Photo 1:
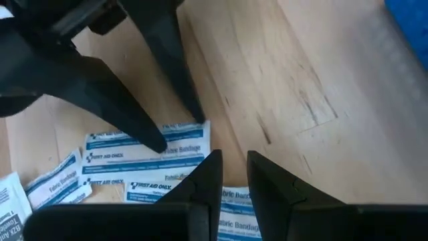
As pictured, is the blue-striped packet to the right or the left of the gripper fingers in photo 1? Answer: Left.
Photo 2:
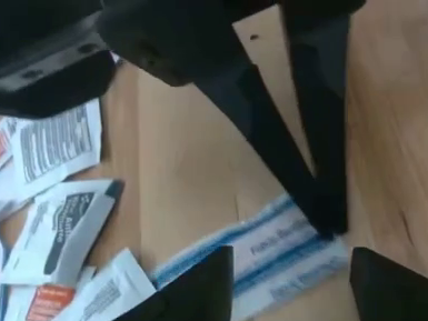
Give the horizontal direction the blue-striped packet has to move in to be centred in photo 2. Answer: Left.
